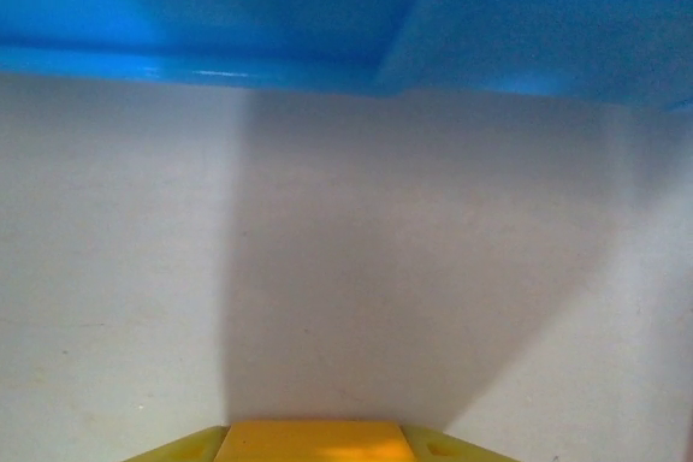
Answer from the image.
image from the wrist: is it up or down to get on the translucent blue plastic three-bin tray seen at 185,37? Up.
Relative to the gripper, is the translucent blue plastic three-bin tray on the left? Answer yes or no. Yes.
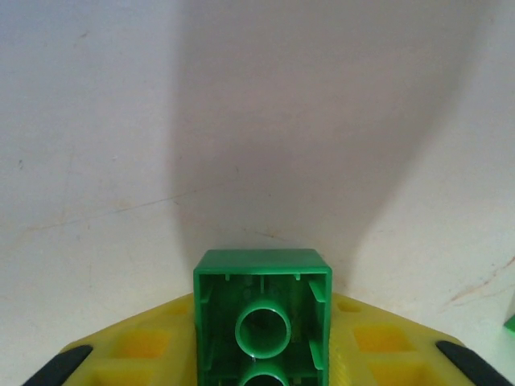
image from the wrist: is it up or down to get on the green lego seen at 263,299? Up.
